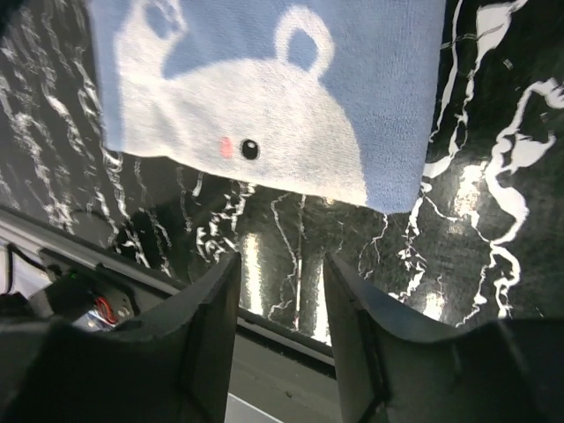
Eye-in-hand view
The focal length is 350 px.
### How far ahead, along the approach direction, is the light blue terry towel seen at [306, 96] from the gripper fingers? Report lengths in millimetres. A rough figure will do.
93 mm.

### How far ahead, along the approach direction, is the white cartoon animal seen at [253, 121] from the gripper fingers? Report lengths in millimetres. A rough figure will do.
101 mm.

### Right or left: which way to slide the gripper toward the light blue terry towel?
Right.

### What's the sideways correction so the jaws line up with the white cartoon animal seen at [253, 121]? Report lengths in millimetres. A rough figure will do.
Left 18 mm.

